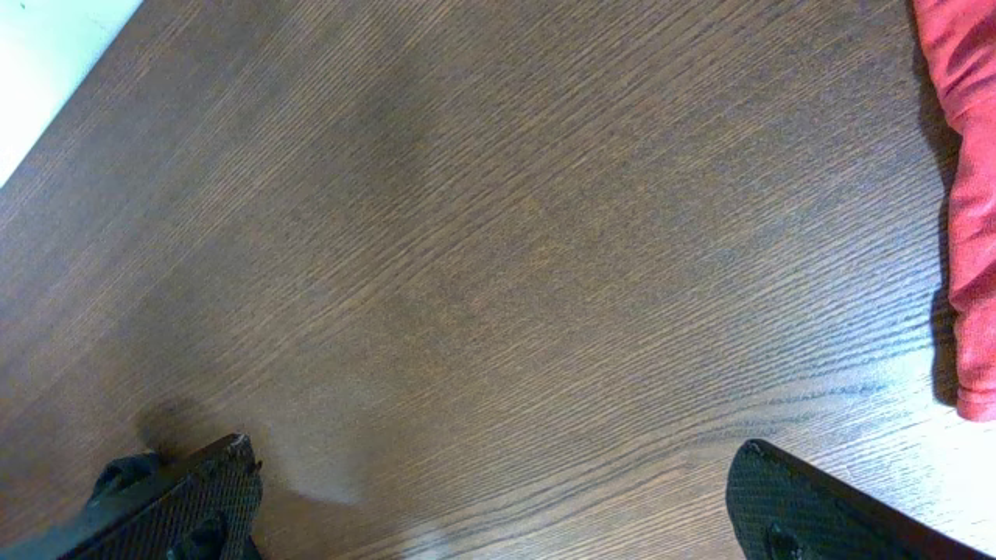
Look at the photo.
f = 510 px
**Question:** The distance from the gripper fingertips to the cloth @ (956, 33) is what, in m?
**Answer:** 0.248

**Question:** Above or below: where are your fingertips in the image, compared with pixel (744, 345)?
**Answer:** below

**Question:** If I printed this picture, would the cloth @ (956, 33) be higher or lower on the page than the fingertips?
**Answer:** higher

